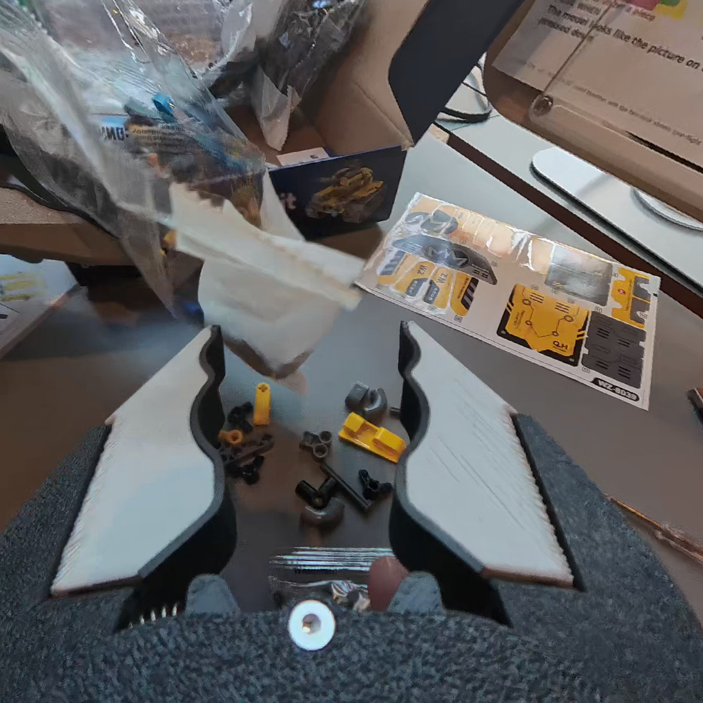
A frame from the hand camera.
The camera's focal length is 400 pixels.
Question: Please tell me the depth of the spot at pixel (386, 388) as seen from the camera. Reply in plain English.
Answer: The camera sees the spot at pixel (386, 388) at a depth of 235 mm.

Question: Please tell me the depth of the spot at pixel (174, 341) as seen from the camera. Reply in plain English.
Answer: The camera sees the spot at pixel (174, 341) at a depth of 235 mm.

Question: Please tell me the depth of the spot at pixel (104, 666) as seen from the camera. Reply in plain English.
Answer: The camera sees the spot at pixel (104, 666) at a depth of 43 mm.

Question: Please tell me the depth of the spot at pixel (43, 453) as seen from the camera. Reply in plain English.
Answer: The camera sees the spot at pixel (43, 453) at a depth of 186 mm.

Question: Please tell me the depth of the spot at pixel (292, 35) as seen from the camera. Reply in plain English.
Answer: The camera sees the spot at pixel (292, 35) at a depth of 335 mm.

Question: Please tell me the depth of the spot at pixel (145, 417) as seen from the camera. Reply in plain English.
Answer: The camera sees the spot at pixel (145, 417) at a depth of 87 mm.

